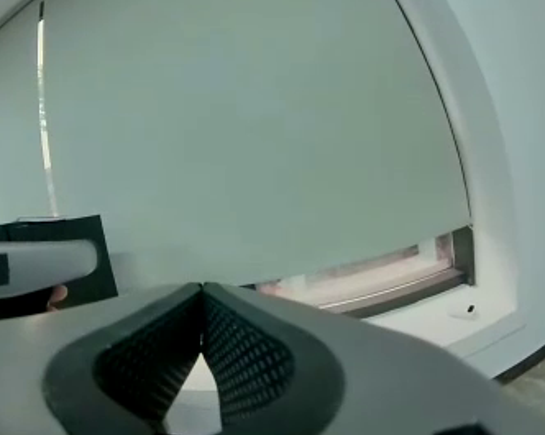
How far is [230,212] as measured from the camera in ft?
2.87

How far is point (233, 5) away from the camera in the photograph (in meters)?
0.75

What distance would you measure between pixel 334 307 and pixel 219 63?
108.1cm

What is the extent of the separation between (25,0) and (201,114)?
1.55m

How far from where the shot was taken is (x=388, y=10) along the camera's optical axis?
756 millimetres

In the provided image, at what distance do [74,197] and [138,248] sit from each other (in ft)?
1.28

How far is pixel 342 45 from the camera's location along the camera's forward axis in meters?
0.78

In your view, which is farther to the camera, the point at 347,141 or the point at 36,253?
the point at 347,141

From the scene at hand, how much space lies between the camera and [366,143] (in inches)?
32.93

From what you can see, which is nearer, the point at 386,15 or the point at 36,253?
the point at 36,253

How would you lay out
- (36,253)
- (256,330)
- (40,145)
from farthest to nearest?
(40,145) > (36,253) > (256,330)

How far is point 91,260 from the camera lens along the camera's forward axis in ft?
0.45

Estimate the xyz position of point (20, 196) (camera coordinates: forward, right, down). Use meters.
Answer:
(0.889, -1.291, -0.045)

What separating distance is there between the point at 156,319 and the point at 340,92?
35.88 inches

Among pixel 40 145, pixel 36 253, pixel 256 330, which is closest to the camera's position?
pixel 256 330

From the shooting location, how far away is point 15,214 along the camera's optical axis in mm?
907

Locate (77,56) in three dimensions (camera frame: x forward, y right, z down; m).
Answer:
(0.768, -0.887, -0.731)

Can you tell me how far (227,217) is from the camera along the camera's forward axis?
87.8 cm

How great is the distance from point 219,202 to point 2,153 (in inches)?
52.14

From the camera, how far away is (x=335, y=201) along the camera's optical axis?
86.7cm

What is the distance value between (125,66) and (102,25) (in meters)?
0.30

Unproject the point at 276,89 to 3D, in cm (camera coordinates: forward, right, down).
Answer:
(80.6, 2.9, -44.3)
